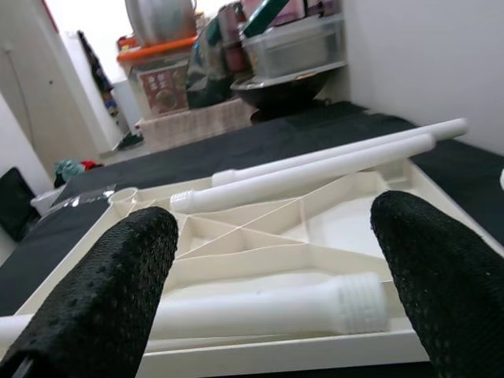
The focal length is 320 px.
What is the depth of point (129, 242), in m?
0.074
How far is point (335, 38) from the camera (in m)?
0.926
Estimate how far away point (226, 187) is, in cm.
45.5
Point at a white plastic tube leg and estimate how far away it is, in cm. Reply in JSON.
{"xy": [239, 193], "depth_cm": 44.7}
